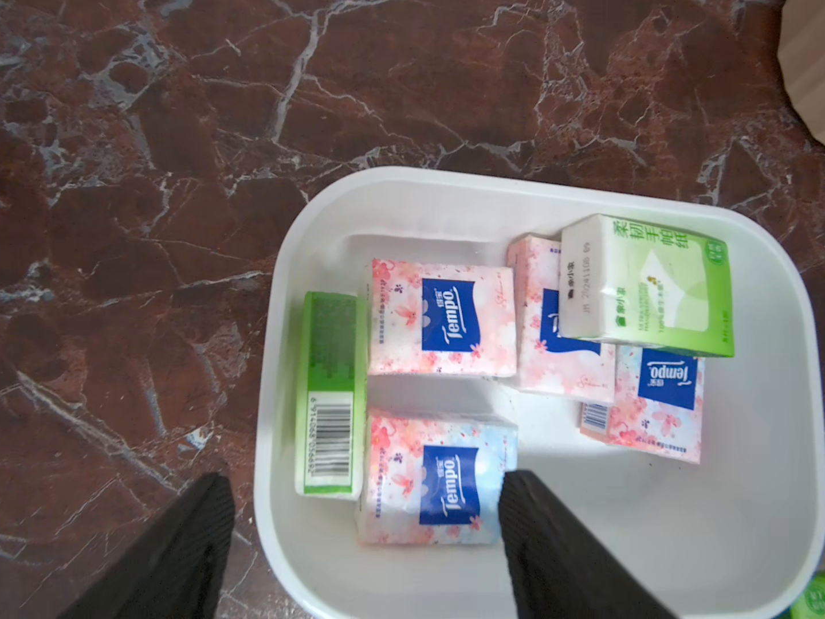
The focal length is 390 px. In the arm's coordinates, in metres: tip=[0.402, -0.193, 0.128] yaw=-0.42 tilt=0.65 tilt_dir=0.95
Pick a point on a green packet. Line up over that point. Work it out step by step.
Green packet: at (330, 402)
Spot straight below the gripper: (343, 435)
Error right in the image ≈ -0.005 m
Error up in the image ≈ 0.012 m
Image right, in the arm's axes = (cos(yaw), sin(yaw)) = (cos(-0.42), sin(-0.42)) = (0.913, -0.408)
Image up, in the arm's axes = (-sin(yaw), cos(yaw)) = (0.408, 0.913)
Move = error right × image right + error up × image up = -0.005 × (0.913, -0.408) + 0.012 × (0.408, 0.913) = (0.000, 0.013) m
Target = tip + move = (0.402, -0.193) + (0.000, 0.013) = (0.402, -0.180) m
Length of the move = √(0.000² + 0.013²) = 0.013 m
Lined up before the move (within 0.02 m)? 0.013 < 0.02, so yes
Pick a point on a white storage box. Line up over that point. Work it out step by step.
White storage box: at (717, 529)
Spot straight below the gripper: (343, 435)
Error right in the image ≈ 0.183 m
Error up in the image ≈ -0.050 m
Image right, in the arm's axes = (cos(yaw), sin(yaw)) = (cos(-0.42), sin(-0.42)) = (0.913, -0.408)
Image up, in the arm's axes = (-sin(yaw), cos(yaw)) = (0.408, 0.913)
Move = error right × image right + error up × image up = 0.183 × (0.913, -0.408) + (-0.050) × (0.408, 0.913) = (0.147, -0.120) m
Target = tip + move = (0.402, -0.193) + (0.147, -0.120) = (0.549, -0.313) m
Length of the move = √(0.147² + (-0.120)²) = 0.190 m
Lined up before the move (within 0.02 m)? 0.190 ≥ 0.02, so no
